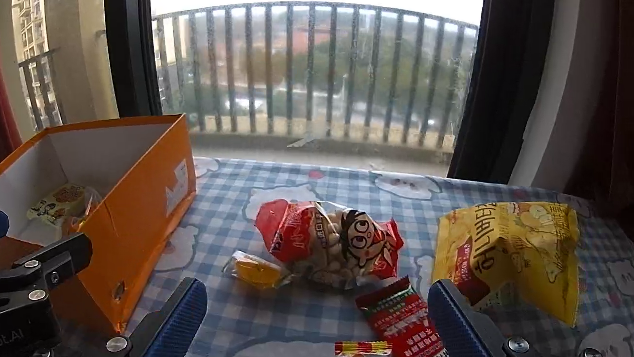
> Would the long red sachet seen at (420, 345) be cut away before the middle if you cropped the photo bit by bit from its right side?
yes
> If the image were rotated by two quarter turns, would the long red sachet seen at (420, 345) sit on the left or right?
left
